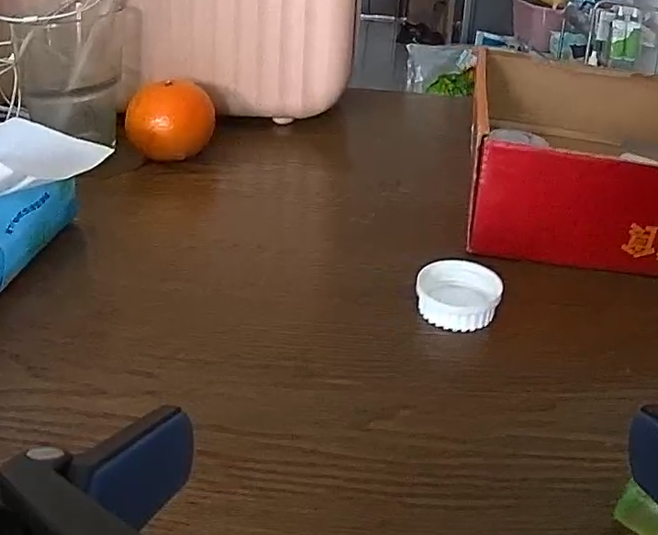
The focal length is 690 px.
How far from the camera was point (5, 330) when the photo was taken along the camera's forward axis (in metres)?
0.303

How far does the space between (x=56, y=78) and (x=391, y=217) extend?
0.851 ft

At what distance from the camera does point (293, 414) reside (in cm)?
26.7

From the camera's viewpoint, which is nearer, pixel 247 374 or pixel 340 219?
pixel 247 374

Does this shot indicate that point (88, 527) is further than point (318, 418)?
No

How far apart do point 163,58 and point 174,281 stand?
23.2 centimetres

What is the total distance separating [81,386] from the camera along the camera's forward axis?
0.275 m

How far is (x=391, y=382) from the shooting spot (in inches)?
11.25

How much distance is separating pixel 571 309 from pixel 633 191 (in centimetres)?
7.1

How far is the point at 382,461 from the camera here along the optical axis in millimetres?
247

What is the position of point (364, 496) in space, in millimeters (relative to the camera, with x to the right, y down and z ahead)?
(11, 81, 232)

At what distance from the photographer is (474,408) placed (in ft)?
0.890

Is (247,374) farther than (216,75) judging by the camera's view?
No

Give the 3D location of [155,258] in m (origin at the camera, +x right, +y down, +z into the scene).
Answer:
(-0.094, -0.005, 0.364)

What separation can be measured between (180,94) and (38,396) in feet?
0.834

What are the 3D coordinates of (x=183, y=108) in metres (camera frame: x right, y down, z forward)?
(-0.101, -0.106, 0.452)

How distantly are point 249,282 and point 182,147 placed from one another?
15.4cm

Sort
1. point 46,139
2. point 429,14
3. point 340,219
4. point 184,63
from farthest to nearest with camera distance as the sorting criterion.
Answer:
1. point 429,14
2. point 184,63
3. point 340,219
4. point 46,139

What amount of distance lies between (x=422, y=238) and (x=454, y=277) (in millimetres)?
66

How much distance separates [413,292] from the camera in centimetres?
34.3

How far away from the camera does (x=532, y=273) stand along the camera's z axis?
36.0 centimetres

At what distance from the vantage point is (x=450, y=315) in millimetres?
313

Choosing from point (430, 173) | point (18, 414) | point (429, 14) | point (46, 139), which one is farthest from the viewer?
point (429, 14)
